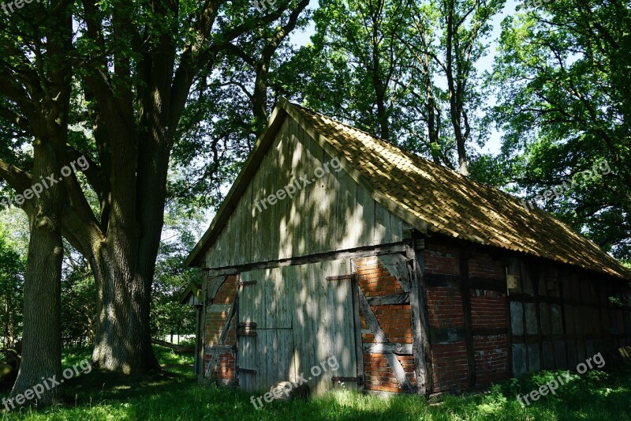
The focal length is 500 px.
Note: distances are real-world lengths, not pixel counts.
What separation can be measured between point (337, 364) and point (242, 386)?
134 inches

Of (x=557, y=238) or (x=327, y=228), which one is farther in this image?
(x=557, y=238)

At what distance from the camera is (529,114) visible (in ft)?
84.1

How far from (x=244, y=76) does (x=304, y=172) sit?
11629 mm

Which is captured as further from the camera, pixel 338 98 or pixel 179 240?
pixel 179 240

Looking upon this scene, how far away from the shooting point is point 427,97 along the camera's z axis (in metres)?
27.1

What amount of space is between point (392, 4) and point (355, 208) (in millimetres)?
17623

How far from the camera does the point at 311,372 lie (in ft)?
34.3

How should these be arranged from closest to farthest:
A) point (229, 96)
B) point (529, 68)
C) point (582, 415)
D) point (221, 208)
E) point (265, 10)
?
point (582, 415)
point (221, 208)
point (265, 10)
point (229, 96)
point (529, 68)

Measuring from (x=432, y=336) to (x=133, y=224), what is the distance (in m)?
8.98

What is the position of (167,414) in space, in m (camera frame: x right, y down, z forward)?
(-2.54, 3.49, 8.59)

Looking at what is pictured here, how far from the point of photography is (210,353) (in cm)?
1306

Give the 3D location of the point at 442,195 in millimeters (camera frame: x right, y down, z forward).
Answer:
(2867, -339, 11328)

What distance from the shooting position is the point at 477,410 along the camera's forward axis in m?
7.54

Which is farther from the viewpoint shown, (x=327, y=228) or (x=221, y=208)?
(x=221, y=208)

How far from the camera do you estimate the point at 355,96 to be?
24219 mm

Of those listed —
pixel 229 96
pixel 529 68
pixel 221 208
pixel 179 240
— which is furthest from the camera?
pixel 179 240

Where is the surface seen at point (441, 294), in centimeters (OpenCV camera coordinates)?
(234, 155, 929)

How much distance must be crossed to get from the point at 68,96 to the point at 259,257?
5.64 m

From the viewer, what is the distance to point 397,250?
30.2 ft

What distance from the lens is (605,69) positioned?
71.5ft

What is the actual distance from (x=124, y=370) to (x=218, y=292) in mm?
3055

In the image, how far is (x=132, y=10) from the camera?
1116 cm
